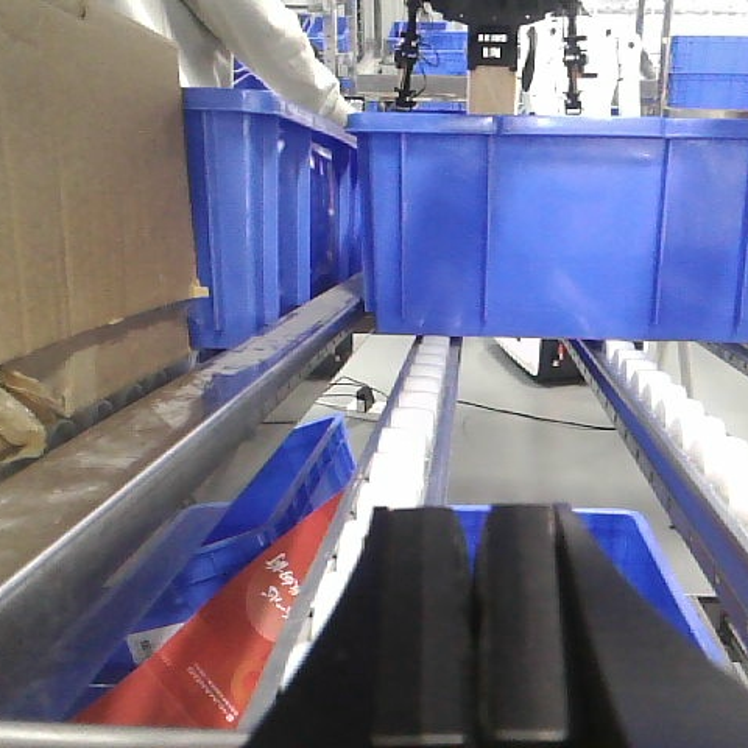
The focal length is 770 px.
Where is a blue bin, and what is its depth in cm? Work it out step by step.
Pixel: (574, 217)
Edge pixels: (573, 337), (578, 117)
Apparent span = √((578 - 573)² + (337 - 117)²) = 220 px
Physical span ≈ 16.5 cm
Depth = focal length × physical span / apparent span = 770 × 16.5 / 220 = 57.8 cm
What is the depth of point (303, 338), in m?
0.515
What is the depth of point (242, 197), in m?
0.532
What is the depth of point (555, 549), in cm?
10.0
